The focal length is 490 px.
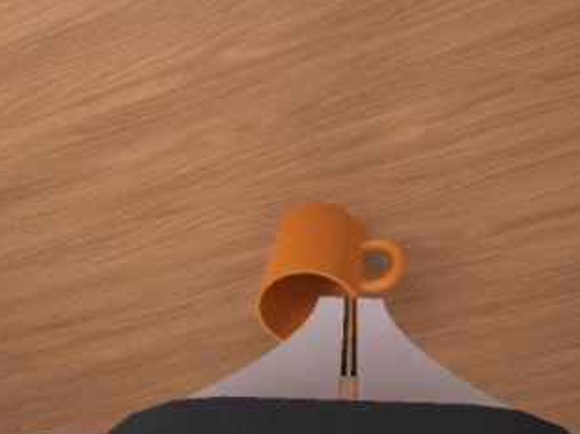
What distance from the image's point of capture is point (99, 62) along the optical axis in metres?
0.401

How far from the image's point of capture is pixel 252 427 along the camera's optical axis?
7.4cm

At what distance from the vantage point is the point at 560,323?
464mm

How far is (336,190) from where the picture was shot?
42.6cm

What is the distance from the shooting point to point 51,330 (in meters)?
0.570

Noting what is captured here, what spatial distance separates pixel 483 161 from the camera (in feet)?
1.279

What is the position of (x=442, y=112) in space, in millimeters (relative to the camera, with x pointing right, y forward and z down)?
(121, 375, -82)

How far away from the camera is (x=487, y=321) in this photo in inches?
18.73

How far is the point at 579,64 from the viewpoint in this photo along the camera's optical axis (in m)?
0.340

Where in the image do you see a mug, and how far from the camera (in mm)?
(321, 252), 370 mm
